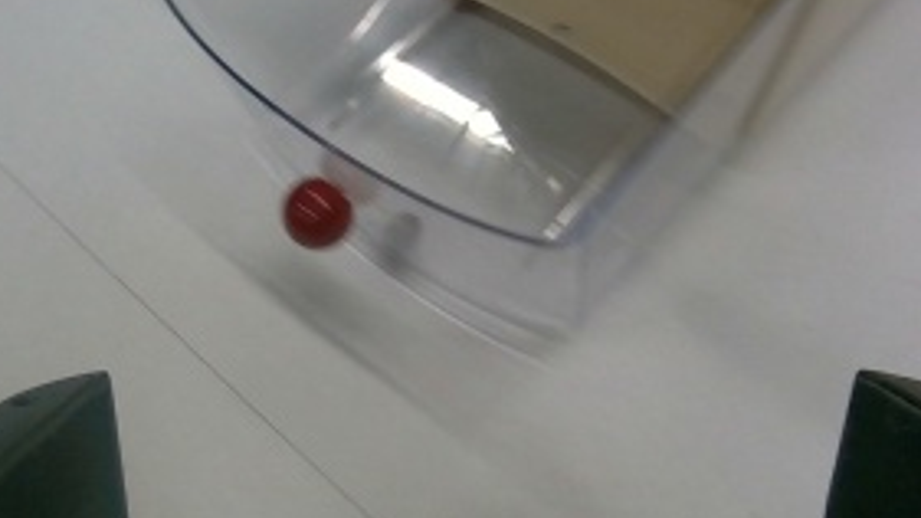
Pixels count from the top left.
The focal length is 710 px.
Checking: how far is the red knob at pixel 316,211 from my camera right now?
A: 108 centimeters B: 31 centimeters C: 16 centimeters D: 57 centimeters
C: 16 centimeters
